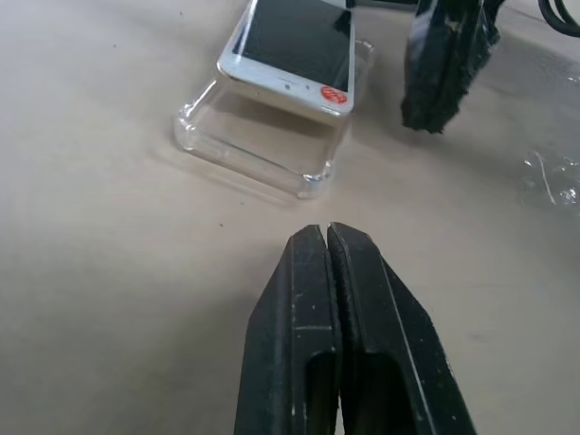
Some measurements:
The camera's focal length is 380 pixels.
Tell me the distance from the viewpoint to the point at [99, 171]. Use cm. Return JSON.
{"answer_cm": 11.8}
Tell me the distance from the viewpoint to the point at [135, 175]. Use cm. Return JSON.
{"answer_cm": 12.0}
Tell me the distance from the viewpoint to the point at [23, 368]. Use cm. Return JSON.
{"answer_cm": 8.1}
